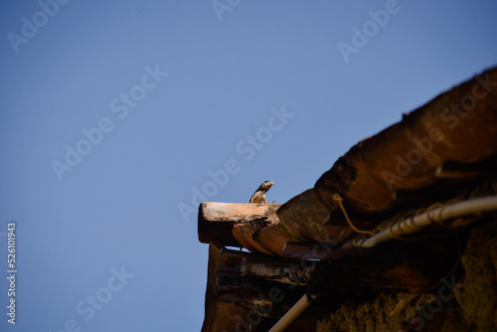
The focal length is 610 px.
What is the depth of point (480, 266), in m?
1.432
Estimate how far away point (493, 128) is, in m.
1.257
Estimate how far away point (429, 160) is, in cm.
135.9
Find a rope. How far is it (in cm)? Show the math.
Pixel: (347, 216)
Edges: (333, 195), (370, 235)
Apparent span = sqrt((370 - 333)**2 + (235 - 195)**2) = 54 px
Physical span ~ 14.0 cm
Distance from the camera = focal length * physical span / apparent span = 610 * 14.0 / 54 = 158.1 cm
